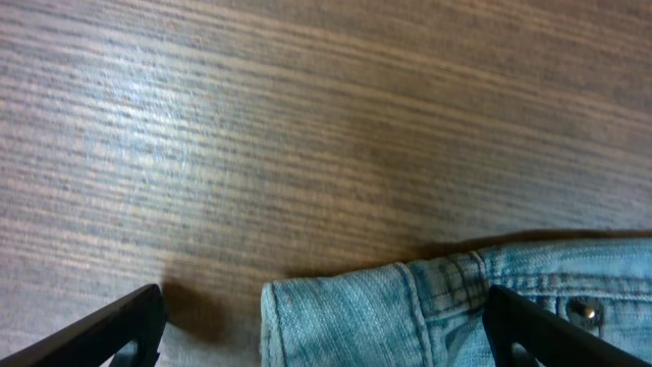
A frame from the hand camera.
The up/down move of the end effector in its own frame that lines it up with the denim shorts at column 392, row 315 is 4 mm down.
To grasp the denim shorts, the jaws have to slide right.
